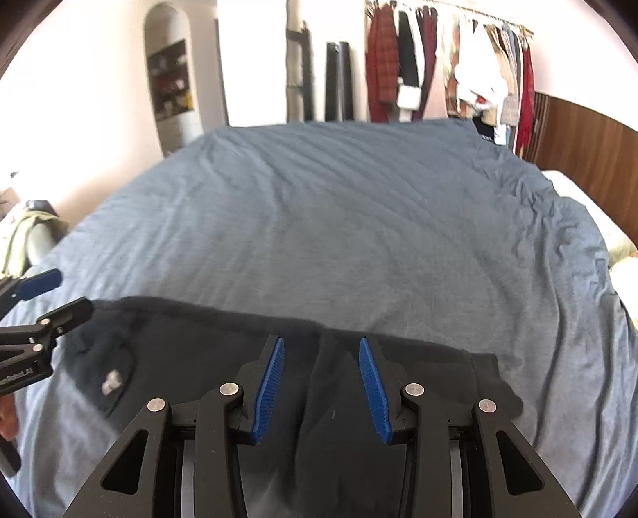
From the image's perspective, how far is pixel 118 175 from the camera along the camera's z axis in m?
1.723

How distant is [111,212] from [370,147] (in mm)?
881

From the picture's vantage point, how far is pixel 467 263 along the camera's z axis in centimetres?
35.6

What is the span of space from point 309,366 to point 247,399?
144mm

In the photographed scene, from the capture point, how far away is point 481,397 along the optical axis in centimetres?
18.1

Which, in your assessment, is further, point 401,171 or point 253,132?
point 253,132

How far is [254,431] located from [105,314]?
0.279 metres

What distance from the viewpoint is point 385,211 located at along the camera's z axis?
46.9cm

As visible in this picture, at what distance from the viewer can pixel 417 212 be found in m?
0.470

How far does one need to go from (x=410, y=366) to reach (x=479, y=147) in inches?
38.39

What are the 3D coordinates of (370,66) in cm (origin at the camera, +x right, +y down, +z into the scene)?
(26.0, -100.3, 100.9)

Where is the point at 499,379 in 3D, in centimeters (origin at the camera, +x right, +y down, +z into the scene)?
(20.1, 13.0, 20.2)

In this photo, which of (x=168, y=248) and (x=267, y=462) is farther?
(x=168, y=248)

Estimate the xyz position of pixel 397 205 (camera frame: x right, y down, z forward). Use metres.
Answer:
(0.158, -0.111, 0.490)

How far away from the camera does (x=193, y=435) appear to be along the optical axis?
0.186 ft

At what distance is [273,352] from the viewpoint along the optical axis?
97 millimetres

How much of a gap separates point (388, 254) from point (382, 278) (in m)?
0.052

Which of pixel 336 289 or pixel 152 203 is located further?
pixel 152 203

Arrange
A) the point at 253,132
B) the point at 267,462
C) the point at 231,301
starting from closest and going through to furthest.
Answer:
the point at 267,462 < the point at 231,301 < the point at 253,132

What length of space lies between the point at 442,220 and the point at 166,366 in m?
0.498

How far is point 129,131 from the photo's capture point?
1.671 meters

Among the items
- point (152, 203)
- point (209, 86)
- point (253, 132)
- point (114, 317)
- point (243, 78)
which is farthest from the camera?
point (209, 86)

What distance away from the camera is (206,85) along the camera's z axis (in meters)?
2.522
